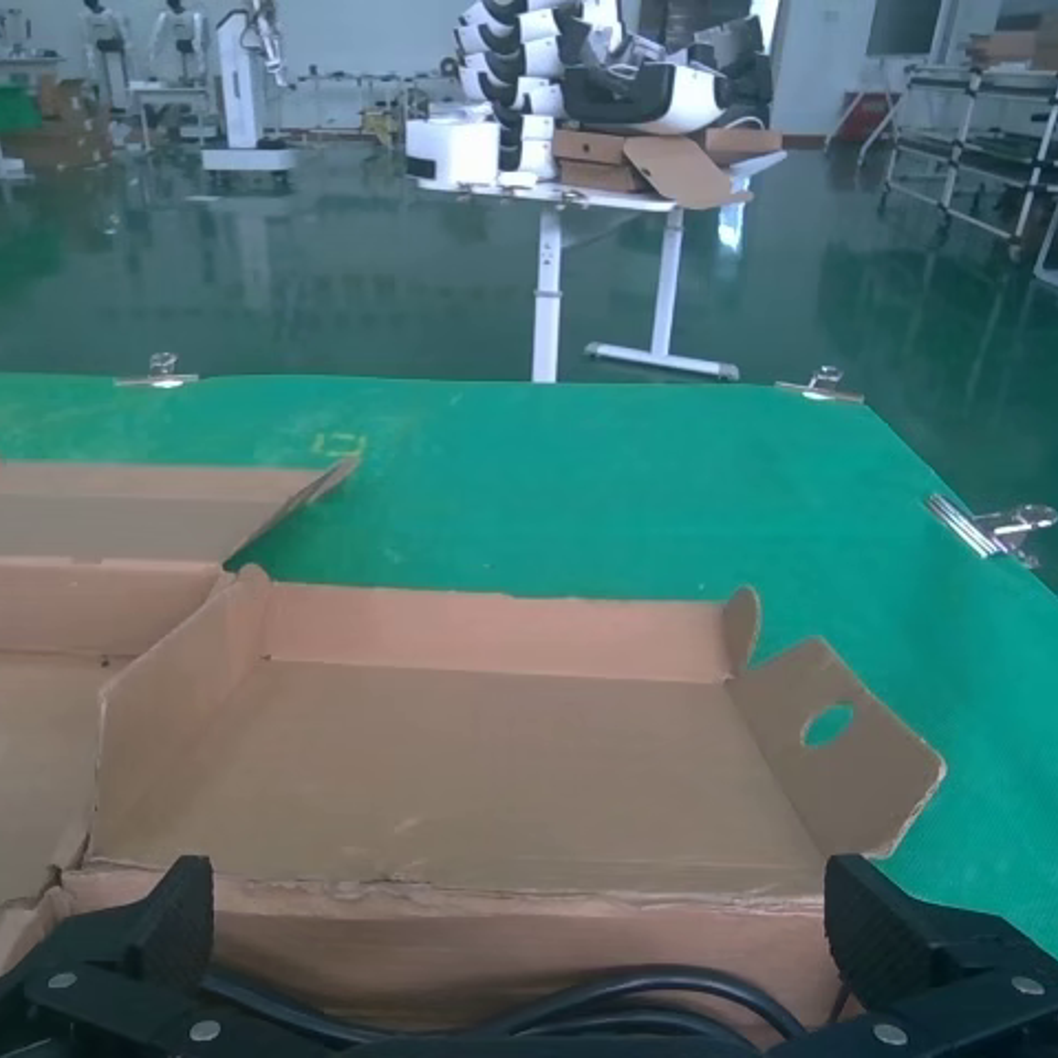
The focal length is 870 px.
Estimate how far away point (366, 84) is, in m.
5.063
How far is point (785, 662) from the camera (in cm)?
38.0
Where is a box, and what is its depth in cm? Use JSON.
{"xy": [461, 803], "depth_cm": 31.6}
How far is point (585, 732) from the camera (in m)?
0.366
